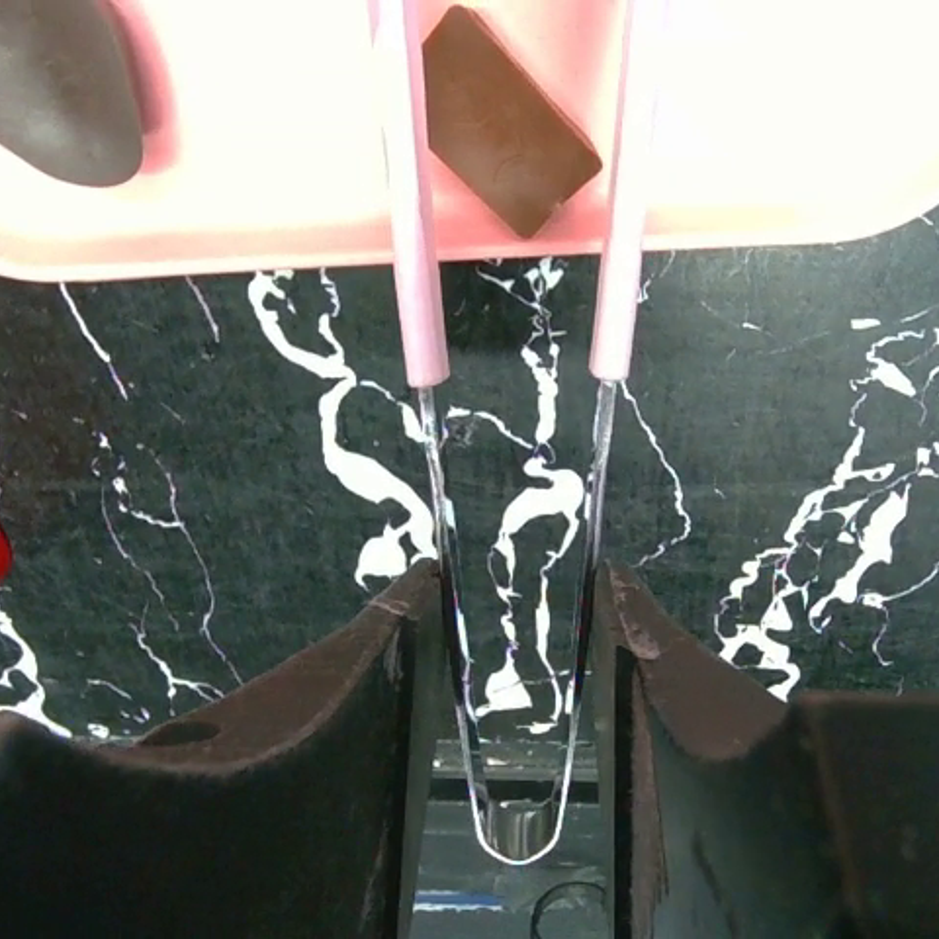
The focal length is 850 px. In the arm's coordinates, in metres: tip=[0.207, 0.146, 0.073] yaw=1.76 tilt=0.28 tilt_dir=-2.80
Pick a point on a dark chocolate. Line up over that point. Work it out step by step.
Dark chocolate: pixel (32, 73)
Where the gripper would land: (535, 404)
Offset right in the image ~ -0.079 m
Offset up in the image ~ 0.076 m
Image right, in the arm's axes = (cos(yaw), sin(yaw)) = (cos(1.76), sin(1.76)) = (-0.188, 0.982)
Image up, in the arm's axes = (-sin(yaw), cos(yaw)) = (-0.982, -0.188)
Move = offset right * image right + offset up * image up = -0.079 * (-0.188, 0.982) + 0.076 * (-0.982, -0.188) = (-0.060, -0.092) m
Target = tip + move = (0.207, 0.146) + (-0.060, -0.092) = (0.147, 0.054) m
Distance to move = sqrt((-0.060)**2 + (-0.092)**2) = 0.110 m
Lined up before moving (within 0.02 m)? 0.110 >= 0.02, so no
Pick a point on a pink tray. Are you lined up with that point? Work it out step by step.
Pink tray: pixel (844, 102)
Where the gripper would land: (535, 404)
Offset right in the image ~ 0.059 m
Offset up in the image ~ 0.068 m
Image right, in the arm's axes = (cos(yaw), sin(yaw)) = (cos(1.76), sin(1.76)) = (-0.188, 0.982)
Image up, in the arm's axes = (-sin(yaw), cos(yaw)) = (-0.982, -0.188)
Move = offset right * image right + offset up * image up = 0.059 * (-0.188, 0.982) + 0.068 * (-0.982, -0.188) = (-0.078, 0.045) m
Target = tip + move = (0.207, 0.146) + (-0.078, 0.045) = (0.129, 0.191) m
Distance to move = sqrt((-0.078)**2 + 0.045**2) = 0.090 m
Lined up (within 0.02 m)? 0.090 >= 0.02, so no
